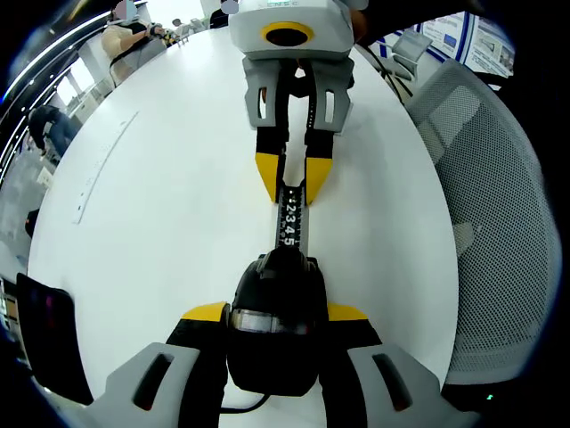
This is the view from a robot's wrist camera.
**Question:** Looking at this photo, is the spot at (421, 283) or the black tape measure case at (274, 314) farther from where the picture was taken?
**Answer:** The spot at (421, 283)

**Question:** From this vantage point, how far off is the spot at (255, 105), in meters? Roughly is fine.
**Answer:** About 0.14 m

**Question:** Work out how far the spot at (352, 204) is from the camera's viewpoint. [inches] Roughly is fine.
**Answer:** About 7 in

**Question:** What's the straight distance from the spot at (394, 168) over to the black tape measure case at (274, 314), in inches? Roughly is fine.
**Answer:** About 8 in

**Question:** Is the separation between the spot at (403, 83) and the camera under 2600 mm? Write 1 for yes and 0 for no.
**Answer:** 1

